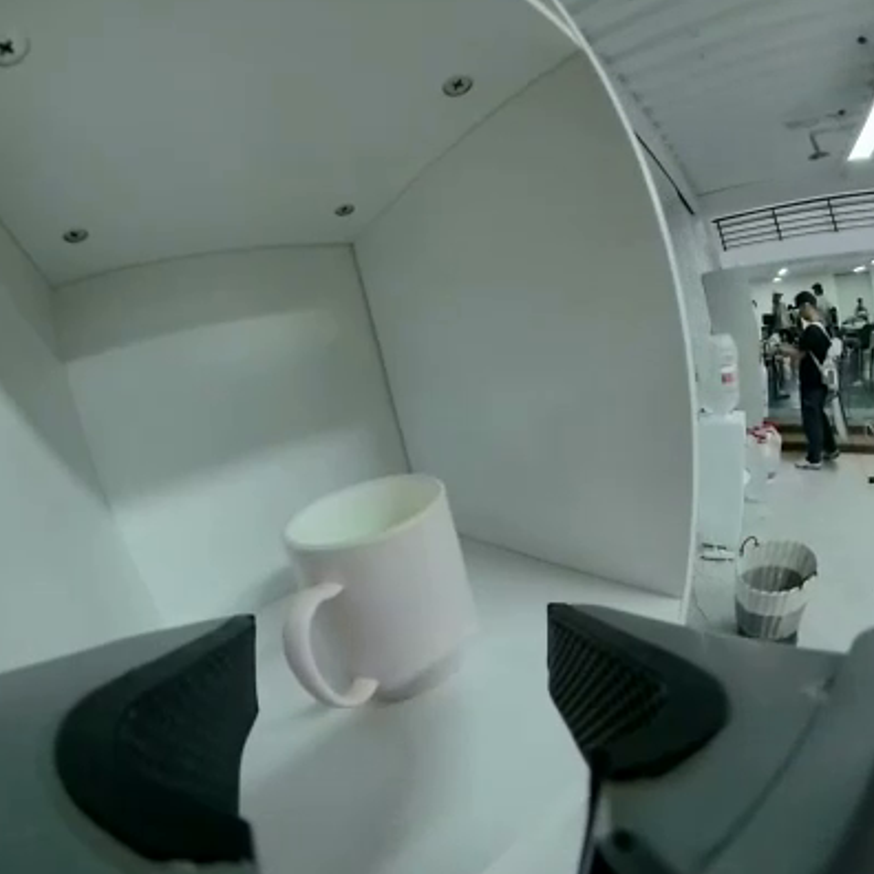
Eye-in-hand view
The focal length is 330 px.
<question>Okay, and how long is the cup near (380, 588) (inches)? No need to be exact.</question>
<answer>4 inches.</answer>
<question>Say the depth of the cup near (380, 588). In inches, please. No need to be exact.</question>
<answer>5 inches.</answer>
